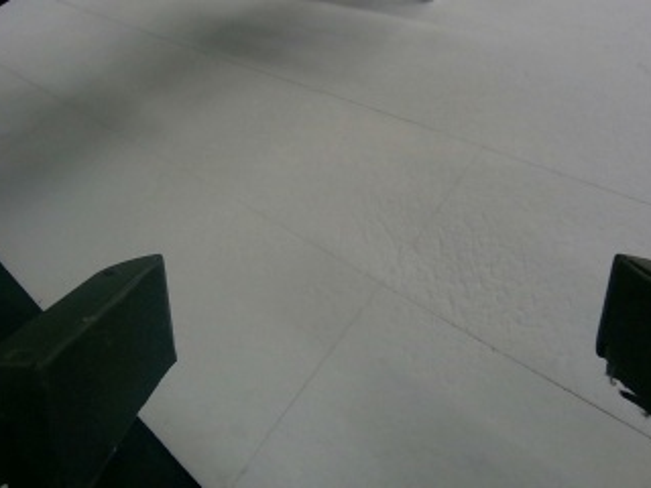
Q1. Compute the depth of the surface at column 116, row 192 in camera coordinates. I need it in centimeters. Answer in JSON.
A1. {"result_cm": 28.2}

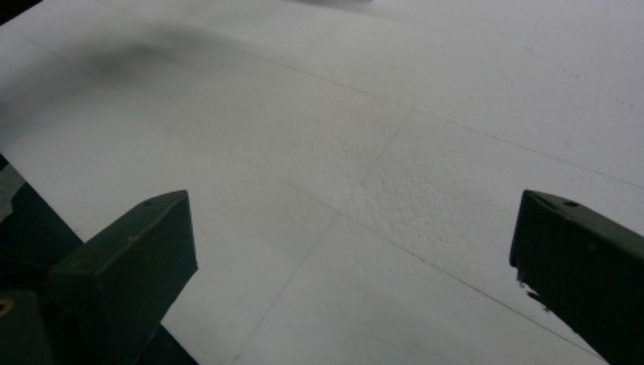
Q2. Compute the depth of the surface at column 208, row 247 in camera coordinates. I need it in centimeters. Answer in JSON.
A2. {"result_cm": 20.7}

